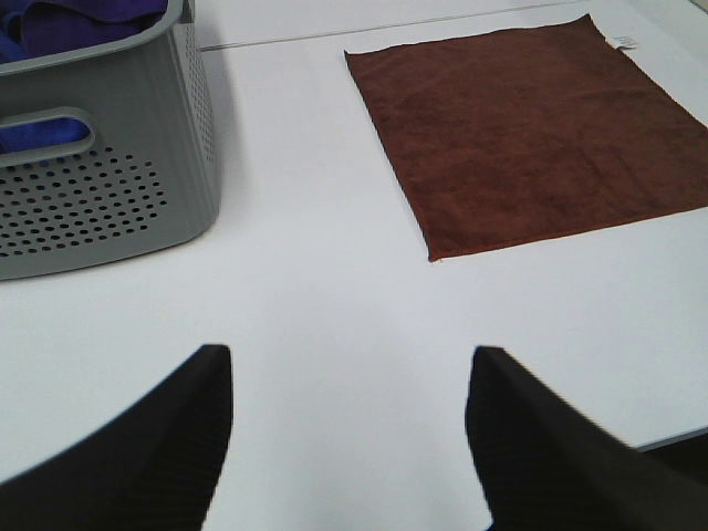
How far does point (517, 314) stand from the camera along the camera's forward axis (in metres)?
0.426

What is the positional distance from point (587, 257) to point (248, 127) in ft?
1.165

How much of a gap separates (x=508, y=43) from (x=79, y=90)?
529mm

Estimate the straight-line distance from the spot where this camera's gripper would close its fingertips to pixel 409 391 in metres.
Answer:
0.278

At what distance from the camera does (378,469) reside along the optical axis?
350 millimetres

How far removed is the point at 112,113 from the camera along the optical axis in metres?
0.353

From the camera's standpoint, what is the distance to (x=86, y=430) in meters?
0.367

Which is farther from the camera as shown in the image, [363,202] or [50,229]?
[363,202]

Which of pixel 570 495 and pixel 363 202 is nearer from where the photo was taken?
pixel 570 495

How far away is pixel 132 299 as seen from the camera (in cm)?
43.6

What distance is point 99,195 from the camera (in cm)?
39.6

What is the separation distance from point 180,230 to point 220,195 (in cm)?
6.9

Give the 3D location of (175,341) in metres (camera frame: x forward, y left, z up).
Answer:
(0.411, 0.132, -0.075)

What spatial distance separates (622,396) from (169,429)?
37.7 cm

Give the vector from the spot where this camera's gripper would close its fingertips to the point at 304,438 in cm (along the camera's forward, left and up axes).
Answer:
(24.2, 3.1, -9.9)

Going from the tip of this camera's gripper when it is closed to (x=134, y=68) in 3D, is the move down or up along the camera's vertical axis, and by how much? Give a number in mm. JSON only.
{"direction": "up", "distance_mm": 138}

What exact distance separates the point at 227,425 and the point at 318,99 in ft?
1.753

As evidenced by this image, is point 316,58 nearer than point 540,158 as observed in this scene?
No

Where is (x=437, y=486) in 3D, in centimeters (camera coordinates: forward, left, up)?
(34.4, -5.3, -15.3)

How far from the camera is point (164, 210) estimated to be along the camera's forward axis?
43.1 cm

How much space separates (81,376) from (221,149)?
0.839ft

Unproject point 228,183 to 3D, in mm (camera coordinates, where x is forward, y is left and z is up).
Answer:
(523, 118, 56)

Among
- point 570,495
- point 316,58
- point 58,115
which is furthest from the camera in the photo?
point 316,58

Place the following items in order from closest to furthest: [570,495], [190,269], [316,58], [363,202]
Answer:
[570,495] < [190,269] < [363,202] < [316,58]

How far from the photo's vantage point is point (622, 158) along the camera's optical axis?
1.781ft

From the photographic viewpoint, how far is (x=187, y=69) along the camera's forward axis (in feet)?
1.317

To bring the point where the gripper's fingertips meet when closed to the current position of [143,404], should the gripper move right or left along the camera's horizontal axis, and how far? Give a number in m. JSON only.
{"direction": "left", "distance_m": 0.034}
